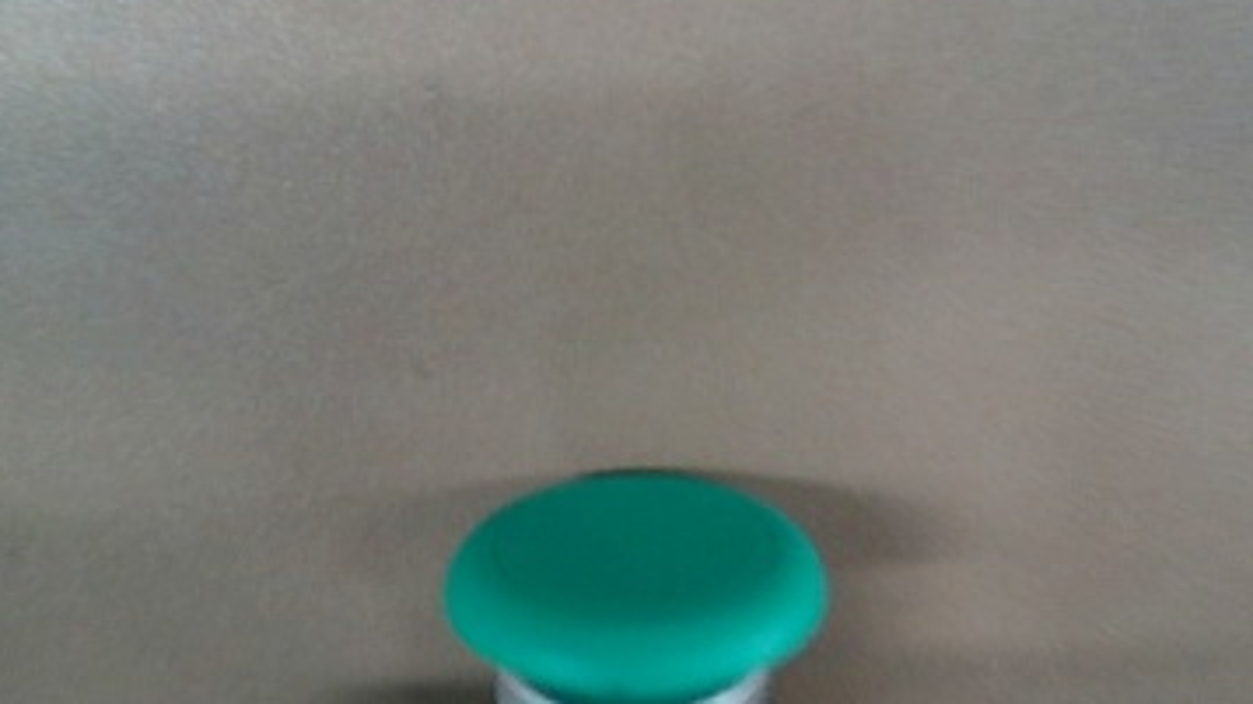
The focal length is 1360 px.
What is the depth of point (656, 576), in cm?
13.4
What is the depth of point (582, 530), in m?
0.143
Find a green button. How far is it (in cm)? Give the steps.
Pixel: (628, 590)
Opposite edges: (446, 593), (824, 593)
Apparent size = 824 - 446 = 378 px
Actual size: about 3.8 cm
Distance from the camera = focal length * actual size / apparent size = 1360 * 3.8 / 378 = 13.7 cm
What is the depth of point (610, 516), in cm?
14.5
